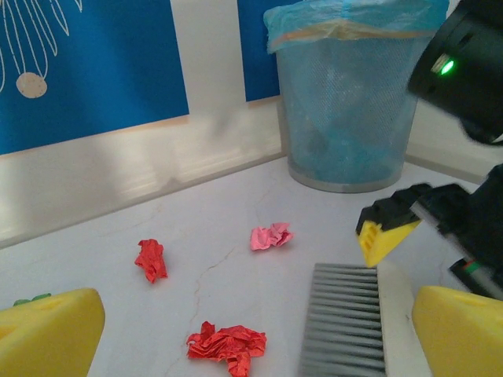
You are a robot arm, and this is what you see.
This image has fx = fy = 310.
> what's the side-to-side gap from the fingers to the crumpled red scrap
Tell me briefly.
0.02 m to the left or so.
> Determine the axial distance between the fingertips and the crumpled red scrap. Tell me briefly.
It's 0.11 m.
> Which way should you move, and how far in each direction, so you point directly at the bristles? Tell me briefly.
Correction is 0.08 m to the right and 0.17 m down.
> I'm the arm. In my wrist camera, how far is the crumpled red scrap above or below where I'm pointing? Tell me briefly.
Should be 0.17 m down.
